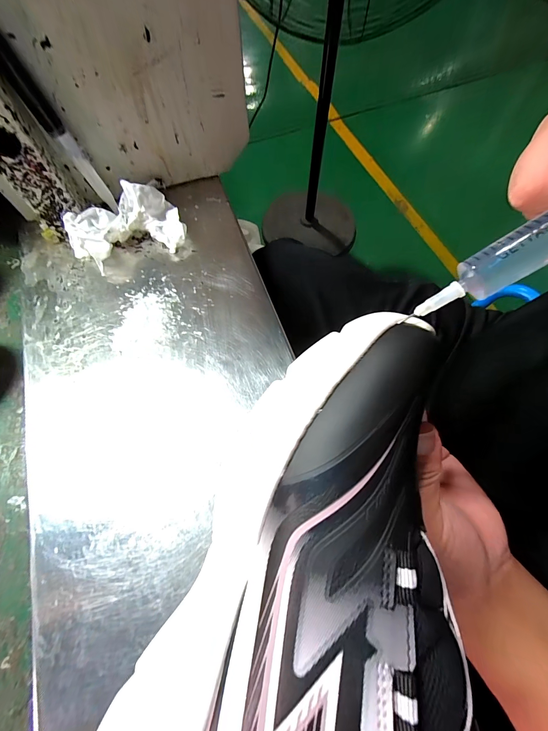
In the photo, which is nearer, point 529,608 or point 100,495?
point 529,608

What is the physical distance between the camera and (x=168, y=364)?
0.26 metres

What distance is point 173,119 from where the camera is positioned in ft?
0.95

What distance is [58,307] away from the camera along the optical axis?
0.28m

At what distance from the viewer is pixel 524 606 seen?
15.4cm

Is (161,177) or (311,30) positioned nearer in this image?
(161,177)

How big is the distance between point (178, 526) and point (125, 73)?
14.89 inches

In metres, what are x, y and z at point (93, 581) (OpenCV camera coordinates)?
(-0.125, 0.150, 0.198)

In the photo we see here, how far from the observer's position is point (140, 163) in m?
0.31

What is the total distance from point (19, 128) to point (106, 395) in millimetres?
224

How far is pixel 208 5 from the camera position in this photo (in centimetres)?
23.1

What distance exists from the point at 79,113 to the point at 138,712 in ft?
1.37

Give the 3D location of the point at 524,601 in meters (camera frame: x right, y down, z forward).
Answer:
(0.137, 0.129, 0.156)

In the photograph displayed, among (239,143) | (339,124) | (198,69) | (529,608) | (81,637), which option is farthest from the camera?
(339,124)

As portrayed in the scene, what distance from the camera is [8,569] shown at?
0.23 m

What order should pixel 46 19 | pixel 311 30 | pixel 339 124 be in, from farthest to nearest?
pixel 339 124
pixel 311 30
pixel 46 19

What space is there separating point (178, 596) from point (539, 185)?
303 millimetres

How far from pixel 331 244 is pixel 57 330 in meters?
1.17

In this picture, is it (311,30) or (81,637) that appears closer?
(81,637)

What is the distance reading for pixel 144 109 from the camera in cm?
27.5

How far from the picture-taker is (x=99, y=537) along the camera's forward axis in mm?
208

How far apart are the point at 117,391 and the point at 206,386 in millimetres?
81

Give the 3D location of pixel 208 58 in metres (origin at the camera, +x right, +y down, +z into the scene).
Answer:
(-0.059, -0.278, 0.258)
